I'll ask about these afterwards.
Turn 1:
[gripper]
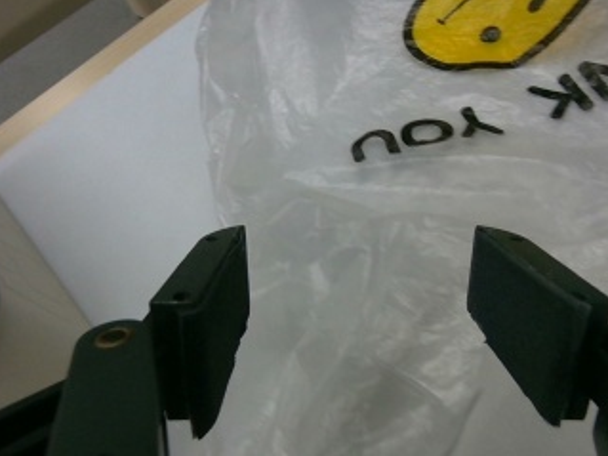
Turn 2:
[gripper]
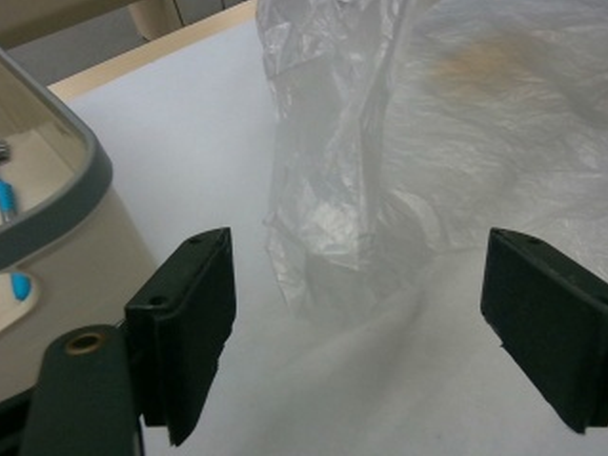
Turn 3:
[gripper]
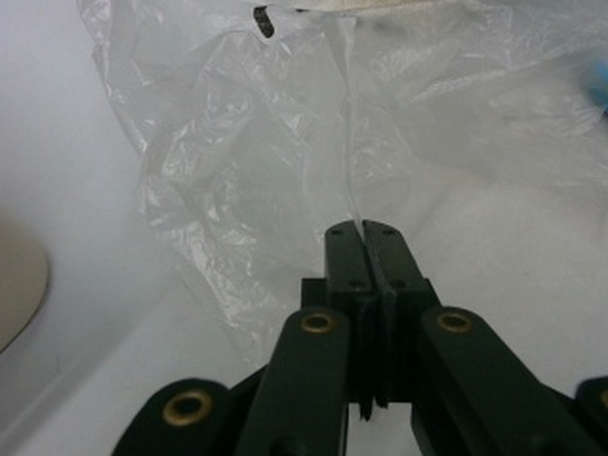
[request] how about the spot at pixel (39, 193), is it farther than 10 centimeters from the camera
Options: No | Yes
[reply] Yes
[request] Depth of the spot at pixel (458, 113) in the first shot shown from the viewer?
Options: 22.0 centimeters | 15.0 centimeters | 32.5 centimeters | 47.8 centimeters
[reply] 22.0 centimeters
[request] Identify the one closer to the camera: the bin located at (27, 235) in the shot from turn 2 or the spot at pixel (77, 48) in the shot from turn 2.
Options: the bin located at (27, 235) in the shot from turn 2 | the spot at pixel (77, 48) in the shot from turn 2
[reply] the bin located at (27, 235) in the shot from turn 2
